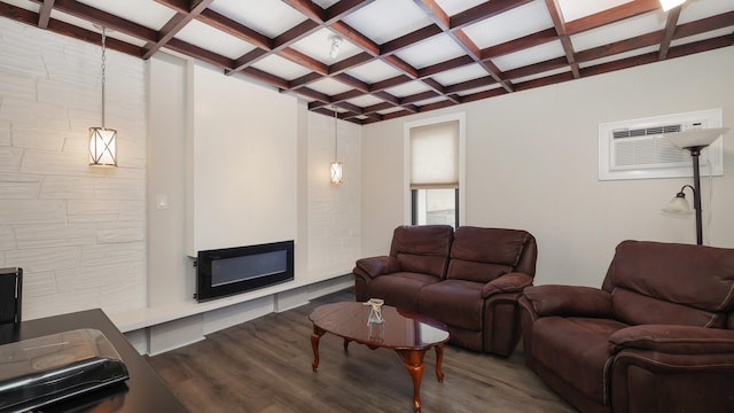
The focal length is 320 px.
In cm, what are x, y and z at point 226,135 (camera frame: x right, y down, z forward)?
(-144, -72, 328)

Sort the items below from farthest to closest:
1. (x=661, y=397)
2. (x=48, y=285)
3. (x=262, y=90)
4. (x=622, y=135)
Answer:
(x=262, y=90) > (x=622, y=135) > (x=48, y=285) > (x=661, y=397)

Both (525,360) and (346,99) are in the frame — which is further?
(346,99)

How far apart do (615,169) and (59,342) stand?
3992 mm

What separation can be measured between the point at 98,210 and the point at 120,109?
874 millimetres

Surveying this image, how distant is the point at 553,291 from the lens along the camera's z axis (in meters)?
2.44

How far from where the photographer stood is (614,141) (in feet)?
10.1

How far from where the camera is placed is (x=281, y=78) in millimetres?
3580

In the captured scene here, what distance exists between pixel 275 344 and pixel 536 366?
221cm

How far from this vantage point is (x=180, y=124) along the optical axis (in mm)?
3057

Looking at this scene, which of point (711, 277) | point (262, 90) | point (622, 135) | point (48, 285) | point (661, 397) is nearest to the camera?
point (661, 397)

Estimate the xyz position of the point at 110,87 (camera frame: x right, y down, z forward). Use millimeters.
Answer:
(-2145, -993, 2684)

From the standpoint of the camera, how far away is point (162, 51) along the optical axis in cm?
286

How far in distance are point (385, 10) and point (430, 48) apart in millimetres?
692

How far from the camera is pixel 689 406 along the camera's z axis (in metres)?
1.58

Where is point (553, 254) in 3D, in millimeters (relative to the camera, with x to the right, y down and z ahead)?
(1978, 505, 3404)

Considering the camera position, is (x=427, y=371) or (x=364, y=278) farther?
(x=364, y=278)

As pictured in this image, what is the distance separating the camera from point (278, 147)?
378 cm

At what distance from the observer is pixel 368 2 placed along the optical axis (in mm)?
2076

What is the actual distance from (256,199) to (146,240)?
42.7 inches

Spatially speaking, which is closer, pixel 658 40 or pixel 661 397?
pixel 661 397

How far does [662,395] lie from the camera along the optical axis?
160cm

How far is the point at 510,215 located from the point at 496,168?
0.58m
